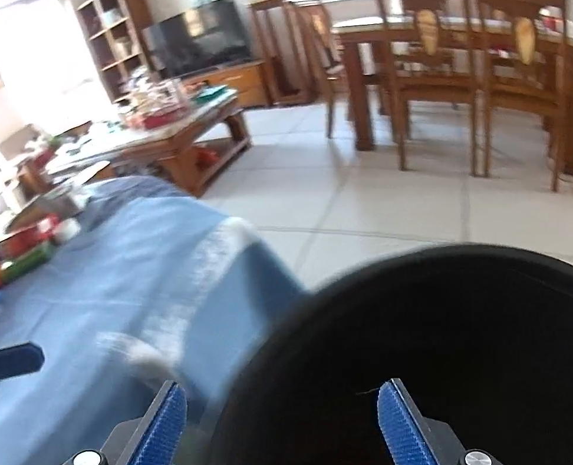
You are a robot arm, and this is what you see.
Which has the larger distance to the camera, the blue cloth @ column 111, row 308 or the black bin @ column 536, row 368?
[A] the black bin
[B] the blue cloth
[B] the blue cloth
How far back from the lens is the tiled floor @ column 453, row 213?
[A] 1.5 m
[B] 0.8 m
[A] 1.5 m
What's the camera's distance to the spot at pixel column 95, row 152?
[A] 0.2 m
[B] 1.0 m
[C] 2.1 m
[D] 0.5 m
[C] 2.1 m
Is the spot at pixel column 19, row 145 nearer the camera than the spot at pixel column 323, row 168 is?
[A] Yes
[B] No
[B] No
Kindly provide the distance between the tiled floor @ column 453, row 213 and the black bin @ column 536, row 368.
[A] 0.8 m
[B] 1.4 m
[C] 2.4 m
[B] 1.4 m
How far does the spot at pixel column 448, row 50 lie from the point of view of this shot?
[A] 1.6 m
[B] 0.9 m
[A] 1.6 m
